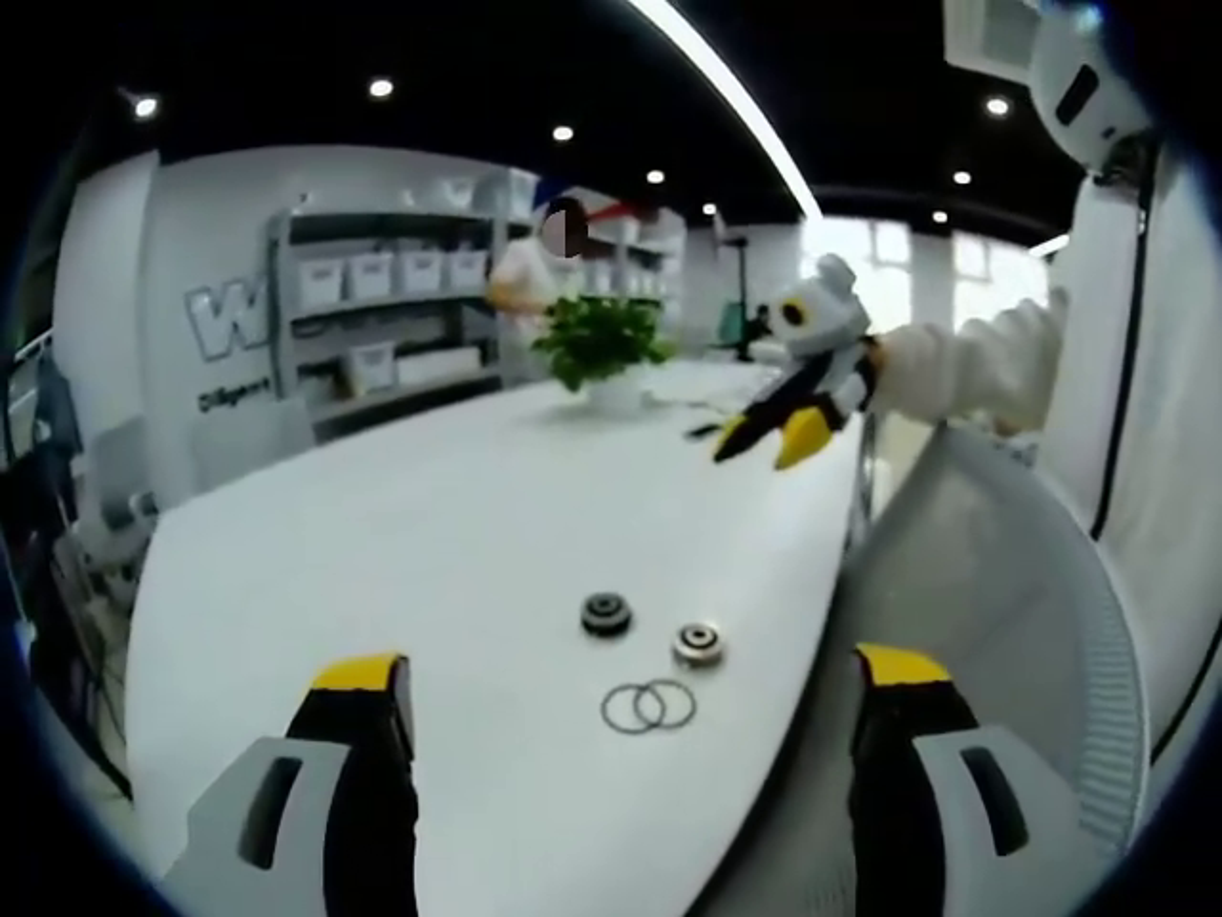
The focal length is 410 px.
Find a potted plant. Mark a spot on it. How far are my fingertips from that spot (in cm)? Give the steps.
Where the fingertips would meet: at (634, 659), depth ≈ 11.6 cm
Potted plant: at (596, 339), depth ≈ 91.8 cm
Forward = object depth - fingertip depth = 91.8 - 11.6 = 80.2 cm
Right of the fingertips ≈ -6.5 cm
Down from the fingertips ≈ -36.3 cm
Total distance = sqrt(forward^2 + right^2 + down^2) = sqrt(80.2^2 + (-6.5)^2 + (-36.3)^2) = 88.3 cm
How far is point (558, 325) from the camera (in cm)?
94.9
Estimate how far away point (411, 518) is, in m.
0.526
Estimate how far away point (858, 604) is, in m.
0.335
